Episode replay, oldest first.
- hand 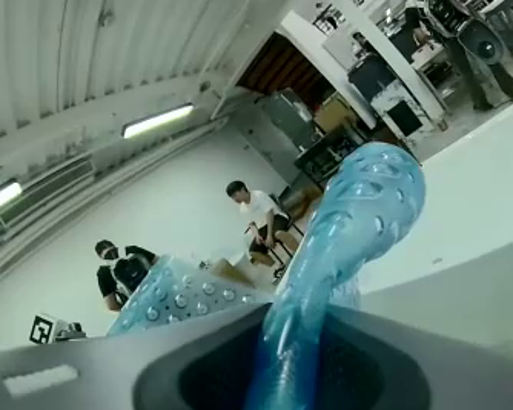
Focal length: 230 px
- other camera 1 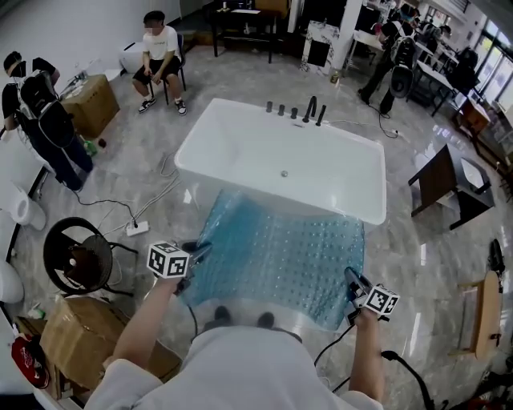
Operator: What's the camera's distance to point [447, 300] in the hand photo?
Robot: 58 centimeters
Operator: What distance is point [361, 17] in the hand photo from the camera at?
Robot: 230 centimeters
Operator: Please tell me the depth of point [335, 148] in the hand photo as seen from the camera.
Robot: 355 centimeters
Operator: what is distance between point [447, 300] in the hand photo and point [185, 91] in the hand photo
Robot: 367 centimeters
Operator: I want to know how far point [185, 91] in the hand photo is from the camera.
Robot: 318 centimeters
